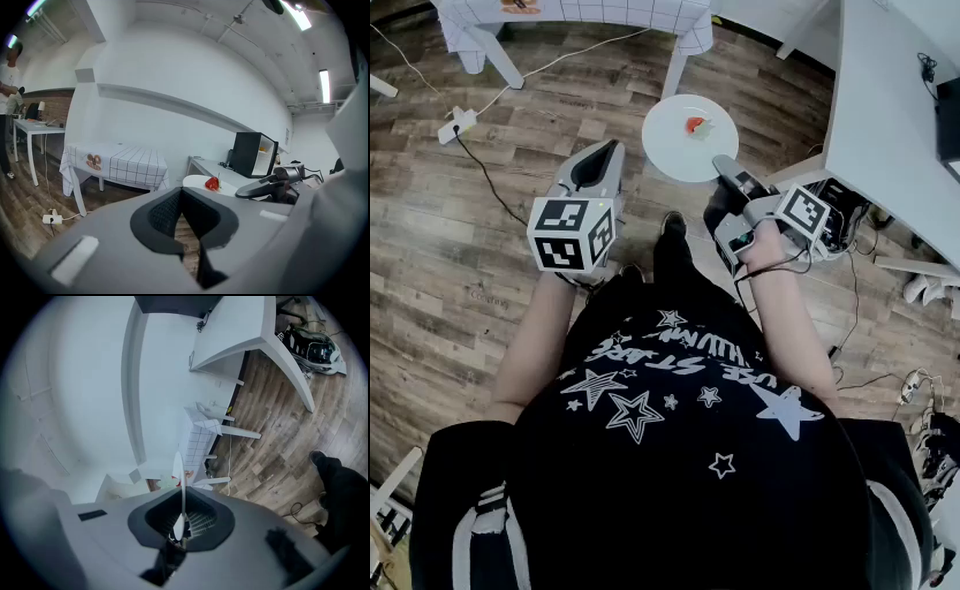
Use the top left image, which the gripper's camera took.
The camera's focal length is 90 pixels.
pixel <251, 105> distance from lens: 4.4 feet.
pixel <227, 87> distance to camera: 3.8 feet.
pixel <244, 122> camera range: 4.4 feet.
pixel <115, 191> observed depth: 3.4 feet.
